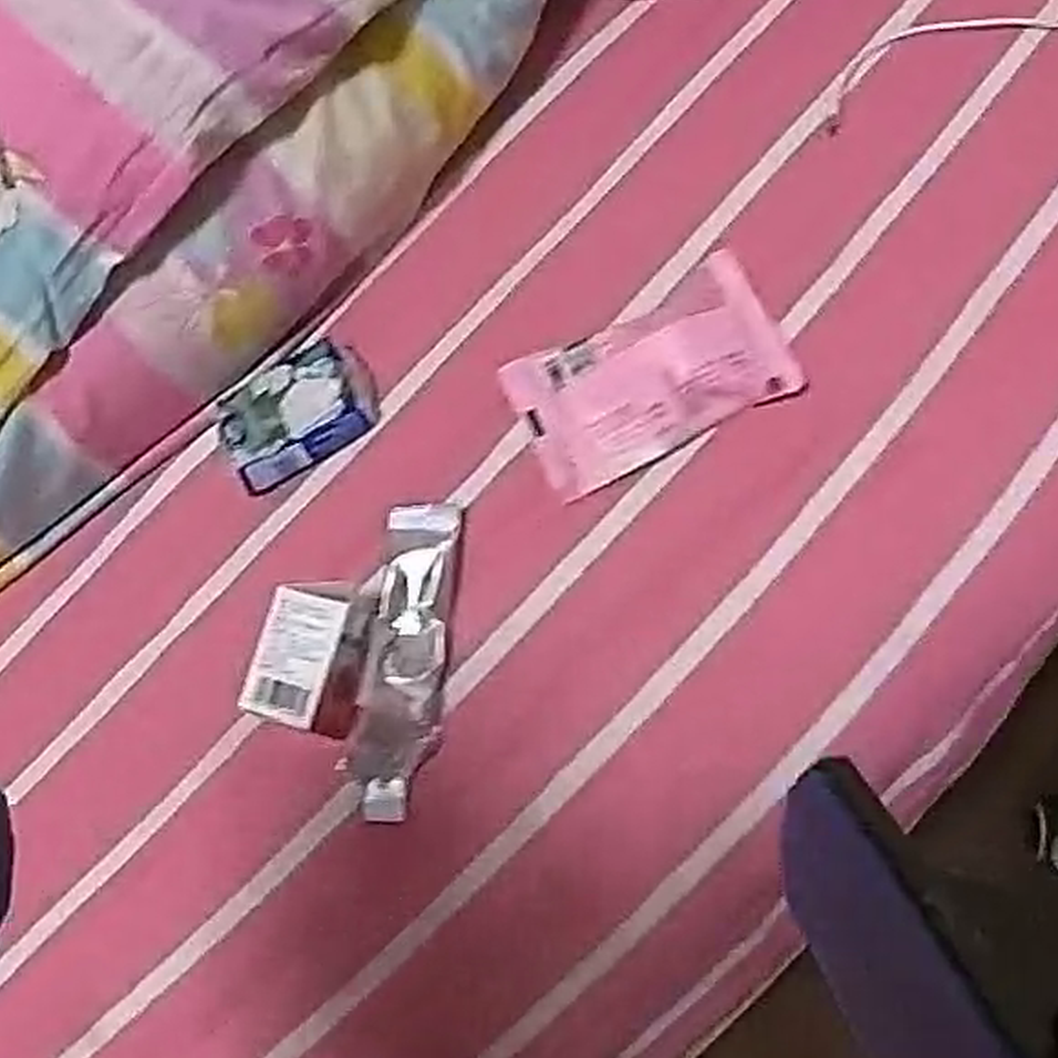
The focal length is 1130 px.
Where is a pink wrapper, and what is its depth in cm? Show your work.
Position in the image: (632, 393)
Endpoints: (535, 440), (769, 315)
Apparent size = √((769 - 535)² + (440 - 315)²) = 265 px
Actual size ≈ 12.3 cm
Distance = focal length × actual size / apparent size = 1130 × 12.3 / 265 = 52.4 cm
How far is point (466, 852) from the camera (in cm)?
47.2
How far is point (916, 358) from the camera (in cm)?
47.6
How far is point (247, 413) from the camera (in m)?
0.56
